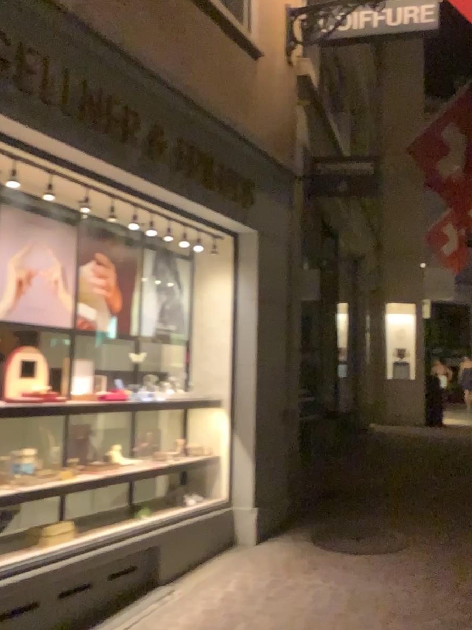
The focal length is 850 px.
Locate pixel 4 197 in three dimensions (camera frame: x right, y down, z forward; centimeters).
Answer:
(-125, -63, 457)

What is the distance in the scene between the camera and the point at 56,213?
4967mm

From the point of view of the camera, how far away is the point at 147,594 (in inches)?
200

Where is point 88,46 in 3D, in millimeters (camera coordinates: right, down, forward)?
(-743, -1344, 4195)

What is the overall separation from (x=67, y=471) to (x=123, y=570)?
2.12ft

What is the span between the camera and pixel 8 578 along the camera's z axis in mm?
3932

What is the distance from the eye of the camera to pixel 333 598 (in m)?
4.91

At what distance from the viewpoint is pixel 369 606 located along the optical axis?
4795mm

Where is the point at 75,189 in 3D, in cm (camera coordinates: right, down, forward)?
(-86, -68, 457)

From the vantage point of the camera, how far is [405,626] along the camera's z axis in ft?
14.8

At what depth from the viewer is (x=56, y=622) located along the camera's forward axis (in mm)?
4381

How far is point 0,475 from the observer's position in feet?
14.5

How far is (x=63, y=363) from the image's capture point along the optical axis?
5.02 meters
